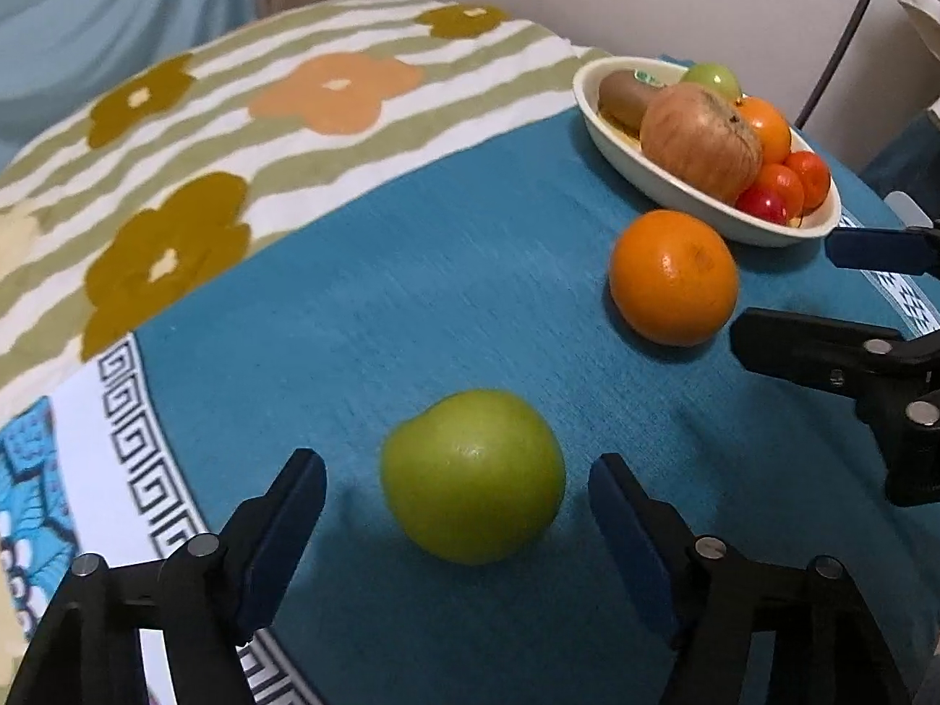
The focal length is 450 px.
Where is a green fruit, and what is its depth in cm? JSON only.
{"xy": [476, 471], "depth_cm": 10.4}
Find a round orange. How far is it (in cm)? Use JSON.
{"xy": [672, 269], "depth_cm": 15.1}
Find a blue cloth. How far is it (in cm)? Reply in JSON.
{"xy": [507, 687], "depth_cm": 11.2}
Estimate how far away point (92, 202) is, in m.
0.503
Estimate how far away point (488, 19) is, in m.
0.767
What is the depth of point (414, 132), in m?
0.574
